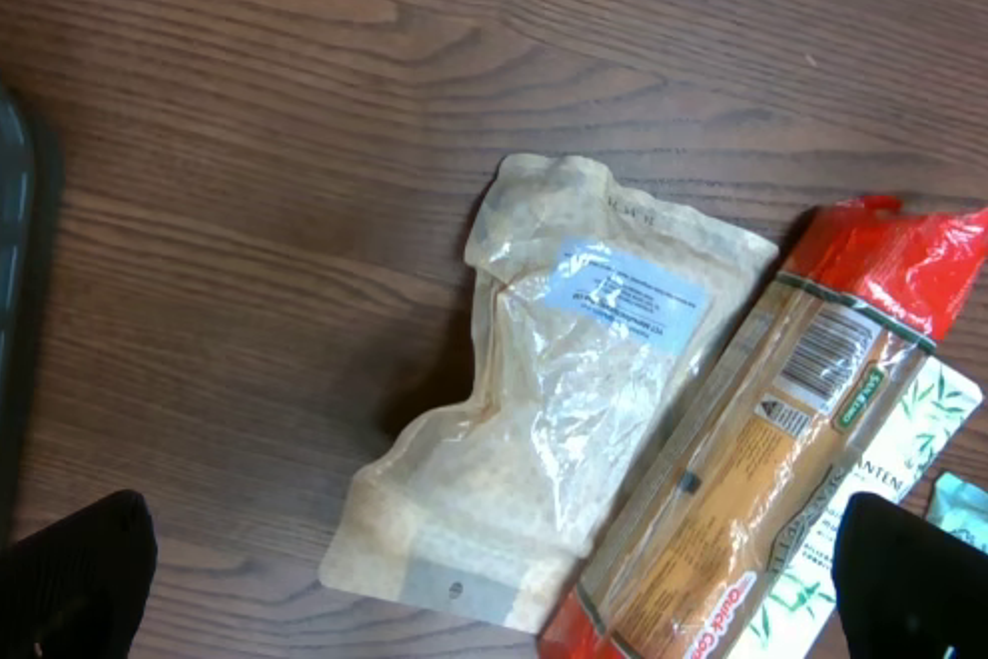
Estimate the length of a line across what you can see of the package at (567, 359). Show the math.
Physical span: about 21.9 cm
Edge pixels: (450, 612), (645, 194)
Apparent span = sqrt((645 - 450)^2 + (612 - 194)^2) = 461 px
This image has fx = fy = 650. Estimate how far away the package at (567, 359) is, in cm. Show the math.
Distance = focal length * physical span / apparent span = 650 * 21.9 / 461 = 30.9 cm
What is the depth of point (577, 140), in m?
0.313
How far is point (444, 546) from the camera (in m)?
0.292
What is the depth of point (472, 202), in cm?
31.5
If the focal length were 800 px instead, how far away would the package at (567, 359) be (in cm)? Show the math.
Distance = focal length * physical span / apparent span = 800 * 21.9 / 461 = 38.0 cm
